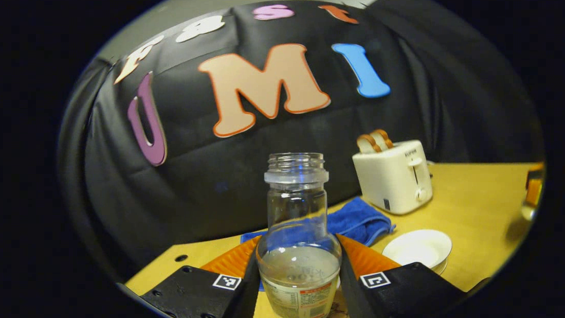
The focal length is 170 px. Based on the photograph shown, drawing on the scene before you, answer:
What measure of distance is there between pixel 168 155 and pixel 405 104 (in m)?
0.790

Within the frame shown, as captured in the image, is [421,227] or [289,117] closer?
[421,227]

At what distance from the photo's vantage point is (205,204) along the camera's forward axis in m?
0.443

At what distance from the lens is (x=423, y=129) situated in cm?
41.1

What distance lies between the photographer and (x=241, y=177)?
443 millimetres

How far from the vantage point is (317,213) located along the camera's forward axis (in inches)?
3.67

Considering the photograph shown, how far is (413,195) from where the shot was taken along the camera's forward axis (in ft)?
0.809

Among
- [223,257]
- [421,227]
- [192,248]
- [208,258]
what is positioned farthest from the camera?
[192,248]

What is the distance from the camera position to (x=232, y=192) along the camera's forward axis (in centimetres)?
44.5

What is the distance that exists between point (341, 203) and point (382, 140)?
0.828 ft

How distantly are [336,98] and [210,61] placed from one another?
1.435 feet

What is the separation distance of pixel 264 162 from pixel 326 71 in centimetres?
38.5

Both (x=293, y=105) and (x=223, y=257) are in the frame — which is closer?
(x=223, y=257)

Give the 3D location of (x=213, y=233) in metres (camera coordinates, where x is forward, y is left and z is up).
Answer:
(0.453, 0.234, -0.273)

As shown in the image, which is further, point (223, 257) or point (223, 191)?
point (223, 191)

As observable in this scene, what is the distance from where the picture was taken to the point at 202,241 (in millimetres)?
451

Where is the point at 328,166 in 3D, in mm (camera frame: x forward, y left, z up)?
(457, -131, -26)

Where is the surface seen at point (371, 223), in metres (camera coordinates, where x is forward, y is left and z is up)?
(0.237, -0.154, -0.127)

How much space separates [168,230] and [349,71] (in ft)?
2.982

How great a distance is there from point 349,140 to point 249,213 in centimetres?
39.1

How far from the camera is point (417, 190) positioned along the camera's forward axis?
0.244 metres

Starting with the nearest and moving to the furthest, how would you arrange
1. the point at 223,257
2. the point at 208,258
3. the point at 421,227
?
the point at 223,257, the point at 421,227, the point at 208,258

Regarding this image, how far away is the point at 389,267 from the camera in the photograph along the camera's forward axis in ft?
0.207
